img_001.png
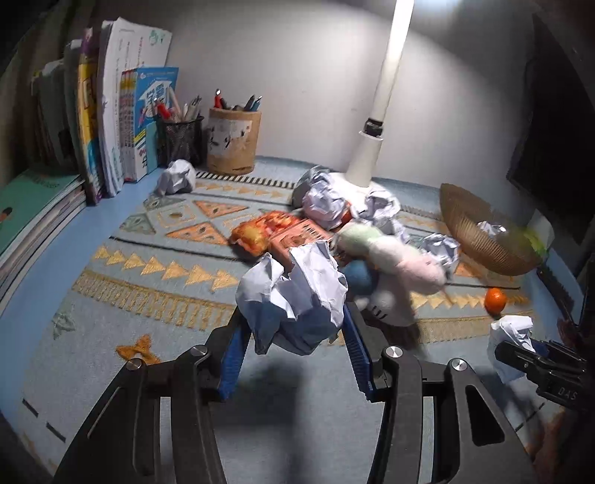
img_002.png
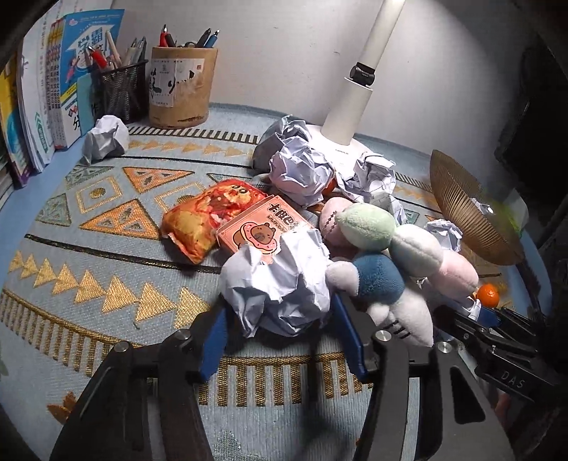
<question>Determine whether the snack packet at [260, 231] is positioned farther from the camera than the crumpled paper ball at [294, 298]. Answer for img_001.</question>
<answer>Yes</answer>
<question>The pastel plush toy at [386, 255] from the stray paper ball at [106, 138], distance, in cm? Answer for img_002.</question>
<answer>It's about 28.4 cm.</answer>
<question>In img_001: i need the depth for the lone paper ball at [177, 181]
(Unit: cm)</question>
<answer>Roughly 30.1 cm.</answer>
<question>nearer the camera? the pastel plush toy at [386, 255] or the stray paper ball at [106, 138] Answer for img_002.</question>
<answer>The pastel plush toy is nearer the lens.</answer>
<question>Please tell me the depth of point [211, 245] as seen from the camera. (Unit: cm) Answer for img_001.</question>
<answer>Around 24.3 cm.</answer>
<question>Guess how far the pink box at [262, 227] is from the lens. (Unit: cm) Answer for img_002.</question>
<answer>About 14.6 cm.</answer>
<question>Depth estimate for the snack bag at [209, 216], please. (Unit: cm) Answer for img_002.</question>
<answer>It's roughly 13.8 cm from the lens.</answer>
